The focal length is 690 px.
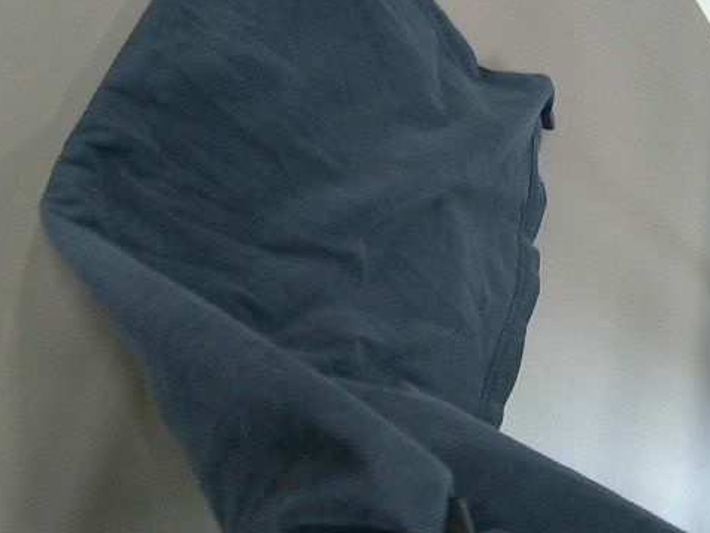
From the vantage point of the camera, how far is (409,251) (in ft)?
1.538

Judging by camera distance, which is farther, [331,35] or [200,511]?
[331,35]

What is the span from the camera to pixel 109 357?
1.081ft

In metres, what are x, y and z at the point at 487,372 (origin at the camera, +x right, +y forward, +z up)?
(0.100, 0.517, -0.080)

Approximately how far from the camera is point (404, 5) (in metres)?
0.496

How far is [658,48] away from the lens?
2.721 ft

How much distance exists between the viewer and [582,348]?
2.106ft

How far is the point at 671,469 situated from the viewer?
76.1cm

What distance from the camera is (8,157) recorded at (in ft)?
1.014

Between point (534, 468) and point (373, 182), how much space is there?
286mm

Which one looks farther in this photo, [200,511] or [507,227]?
[507,227]

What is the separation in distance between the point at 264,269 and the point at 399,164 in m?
0.135

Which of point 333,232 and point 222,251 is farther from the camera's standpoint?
point 333,232

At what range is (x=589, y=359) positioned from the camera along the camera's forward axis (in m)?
0.650

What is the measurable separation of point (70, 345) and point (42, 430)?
39 mm

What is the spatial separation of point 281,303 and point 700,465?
26.42 inches

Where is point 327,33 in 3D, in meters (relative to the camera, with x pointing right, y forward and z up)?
(-0.017, 0.439, 0.147)

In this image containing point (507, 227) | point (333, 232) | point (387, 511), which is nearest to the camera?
point (387, 511)

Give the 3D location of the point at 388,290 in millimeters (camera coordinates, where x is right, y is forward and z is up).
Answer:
(22, 452, -16)

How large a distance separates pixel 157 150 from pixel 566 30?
474 mm

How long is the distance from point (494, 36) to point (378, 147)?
0.657 feet

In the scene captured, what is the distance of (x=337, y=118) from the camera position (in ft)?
1.437

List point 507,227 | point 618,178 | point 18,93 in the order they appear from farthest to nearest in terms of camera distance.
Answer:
1. point 618,178
2. point 507,227
3. point 18,93
